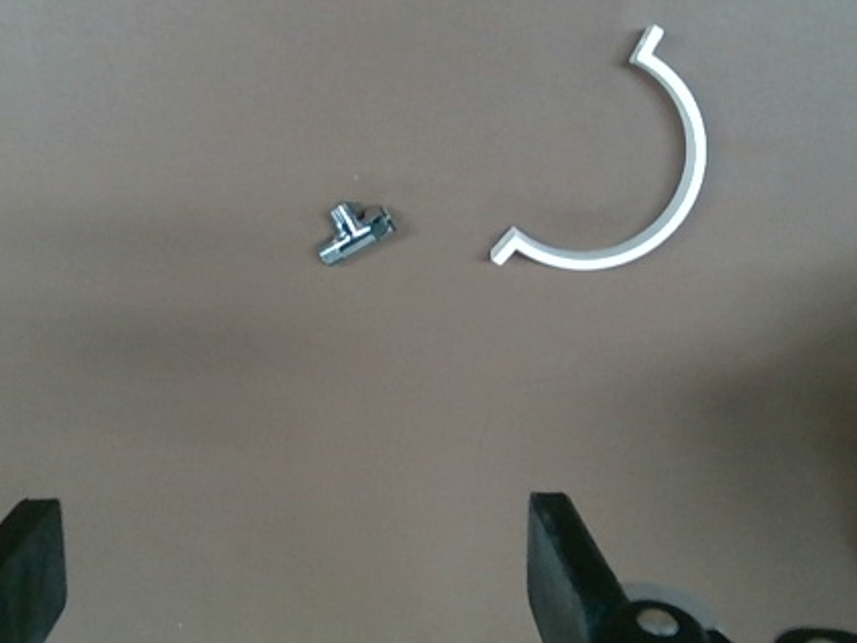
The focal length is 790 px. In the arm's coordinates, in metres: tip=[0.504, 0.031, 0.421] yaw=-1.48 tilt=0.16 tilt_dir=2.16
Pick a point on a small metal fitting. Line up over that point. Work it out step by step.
Small metal fitting: at (359, 228)
Where the gripper would land: (416, 205)
Error right in the image ≈ -0.041 m
Error up in the image ≈ -0.014 m
Image right, in the arm's axes = (cos(yaw), sin(yaw)) = (cos(-1.48), sin(-1.48)) = (0.091, -0.996)
Image up, in the arm's axes = (-sin(yaw), cos(yaw)) = (0.996, 0.091)
Move = error right · image right + error up · image up = -0.041 · (0.091, -0.996) + (-0.014) · (0.996, 0.091) = (-0.018, 0.040) m
Goal = tip + move = (0.504, 0.031) + (-0.018, 0.040) = (0.486, 0.071) m
Distance to move = √((-0.018)² + 0.040²) = 0.044 m
Lined up before the move (within 0.02 m)? 0.044 ≥ 0.02, so no
